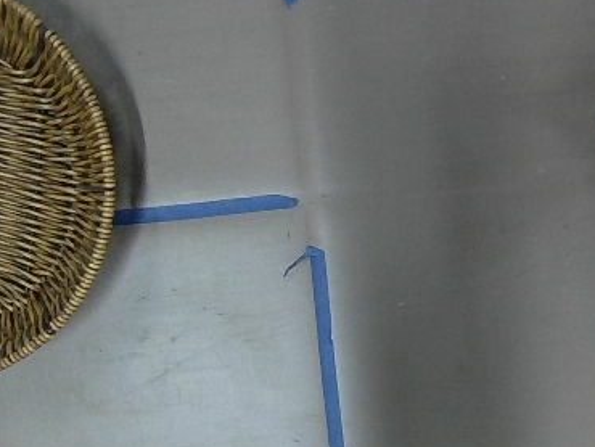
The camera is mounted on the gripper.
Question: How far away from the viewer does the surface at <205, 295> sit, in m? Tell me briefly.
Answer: The z-distance from the camera to the surface at <205, 295> is 0.488 meters.

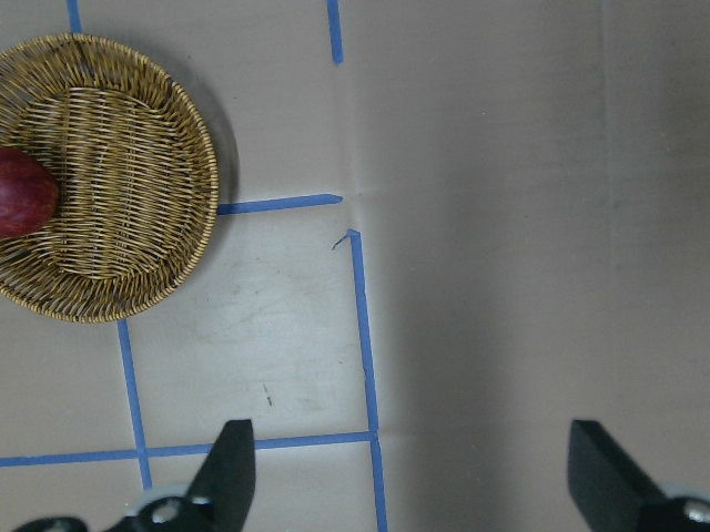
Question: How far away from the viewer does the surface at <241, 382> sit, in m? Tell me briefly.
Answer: The z-distance from the camera to the surface at <241, 382> is 0.511 meters.

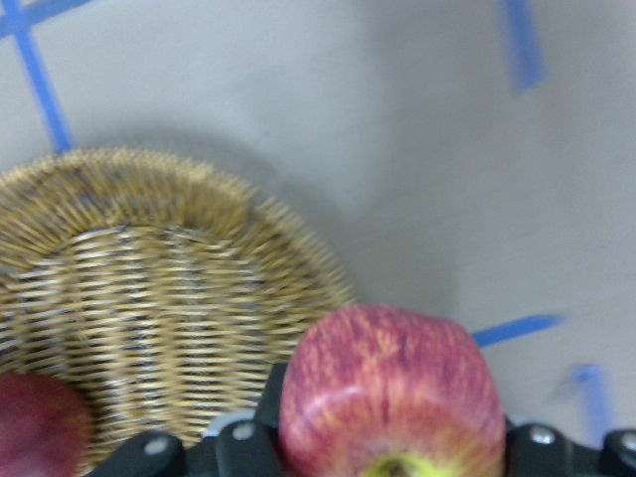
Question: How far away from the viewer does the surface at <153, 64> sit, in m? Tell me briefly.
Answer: The z-distance from the camera to the surface at <153, 64> is 0.240 meters.

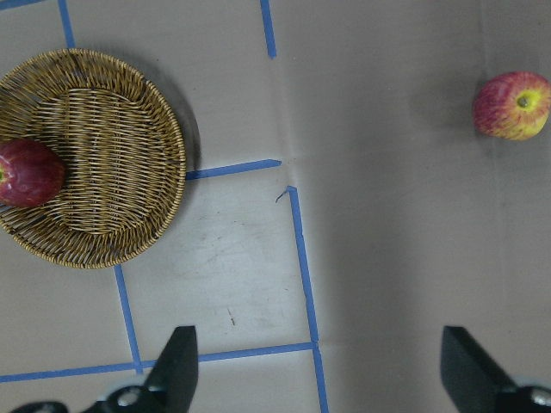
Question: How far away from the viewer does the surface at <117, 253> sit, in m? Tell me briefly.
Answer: The z-distance from the camera to the surface at <117, 253> is 0.473 meters.

